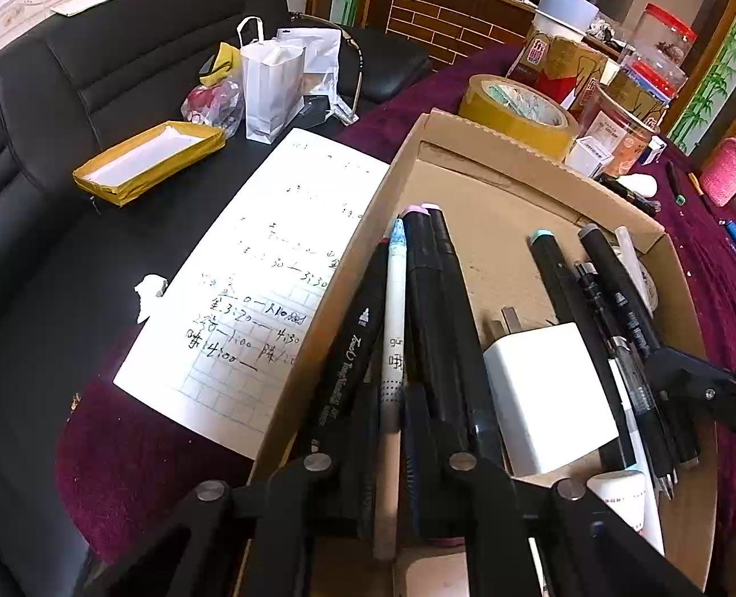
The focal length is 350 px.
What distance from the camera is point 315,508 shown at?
0.067 m

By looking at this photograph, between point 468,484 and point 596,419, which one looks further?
point 596,419

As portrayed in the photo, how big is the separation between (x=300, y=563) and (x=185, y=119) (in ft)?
3.209

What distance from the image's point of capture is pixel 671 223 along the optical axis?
0.287 metres

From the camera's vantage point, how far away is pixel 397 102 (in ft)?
0.943

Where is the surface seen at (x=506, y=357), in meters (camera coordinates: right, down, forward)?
(0.053, 0.023, 0.124)

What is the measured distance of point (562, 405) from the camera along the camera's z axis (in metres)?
0.115

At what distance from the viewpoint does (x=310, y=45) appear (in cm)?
75.8

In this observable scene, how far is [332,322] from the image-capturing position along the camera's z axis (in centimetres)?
12.8

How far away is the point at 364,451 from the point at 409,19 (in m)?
1.397

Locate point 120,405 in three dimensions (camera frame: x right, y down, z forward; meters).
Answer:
(-0.107, 0.045, 0.118)

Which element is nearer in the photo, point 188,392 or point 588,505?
point 588,505

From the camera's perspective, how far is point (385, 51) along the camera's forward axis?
940mm

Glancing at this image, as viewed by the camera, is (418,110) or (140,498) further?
(418,110)

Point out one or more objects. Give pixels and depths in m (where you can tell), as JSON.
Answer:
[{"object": "black sofa", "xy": [22, 145]}, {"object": "white pen", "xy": [395, 328], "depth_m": 0.135}, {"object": "shallow cardboard box", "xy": [512, 157], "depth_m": 0.202}, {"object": "black marker", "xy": [352, 349], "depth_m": 0.131}, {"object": "handwritten sheet", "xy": [256, 282], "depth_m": 0.157}, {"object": "white charger", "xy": [549, 396], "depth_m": 0.116}]

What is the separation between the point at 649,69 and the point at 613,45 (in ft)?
3.236

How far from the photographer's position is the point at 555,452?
104 mm

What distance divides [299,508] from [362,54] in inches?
46.34
